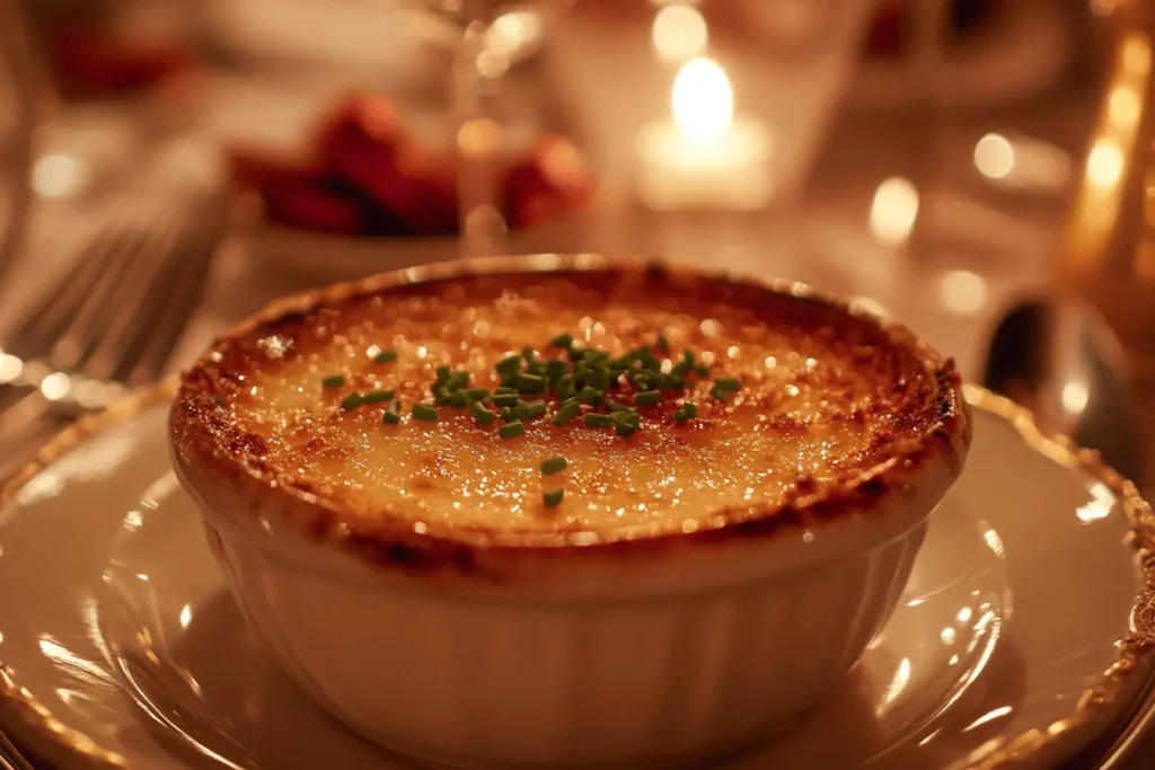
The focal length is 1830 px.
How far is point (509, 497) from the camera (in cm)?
27.7
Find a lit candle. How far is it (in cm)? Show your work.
Pixel: (704, 149)
Edge pixels: (694, 59), (711, 209)
Size in the image = √((711 − 694)² + (209 − 59)²) = 151 px
True size ≈ 4.5 cm
Depth = focal length × true size ÷ size in the image = 1830 × 4.5 ÷ 151 = 54.5 cm
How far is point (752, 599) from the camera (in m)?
0.264
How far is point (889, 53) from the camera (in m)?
0.657
